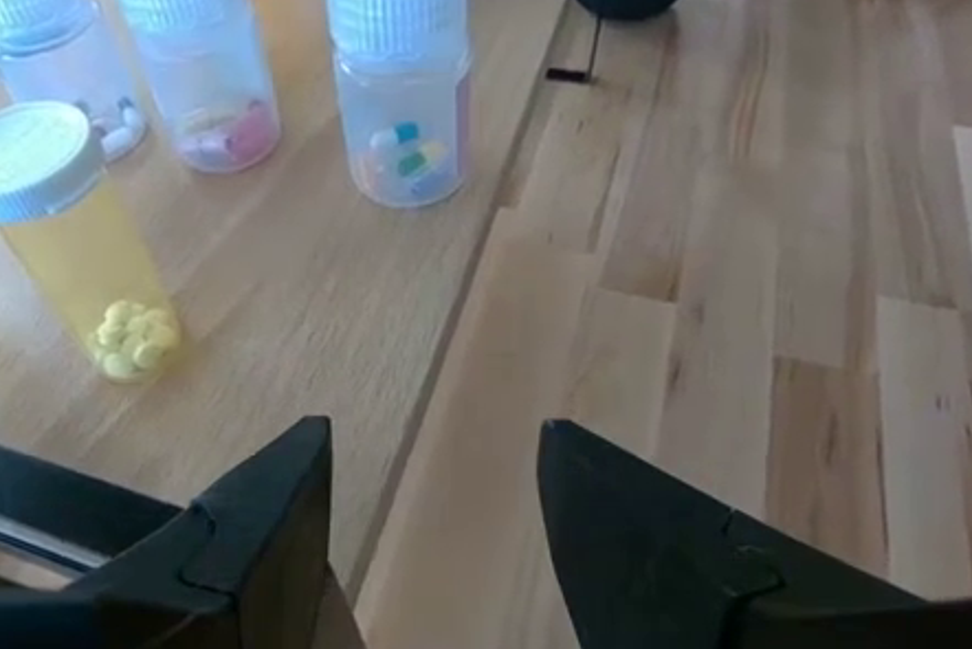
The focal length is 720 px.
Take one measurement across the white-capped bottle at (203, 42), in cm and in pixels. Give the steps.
True size ≈ 3.0 cm
Endpoints: (144, 59), (256, 29)
Size in the image = √((256 − 144)² + (59 − 29)²) = 116 px
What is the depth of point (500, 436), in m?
0.313
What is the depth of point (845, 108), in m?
0.425
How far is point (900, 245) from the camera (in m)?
0.358
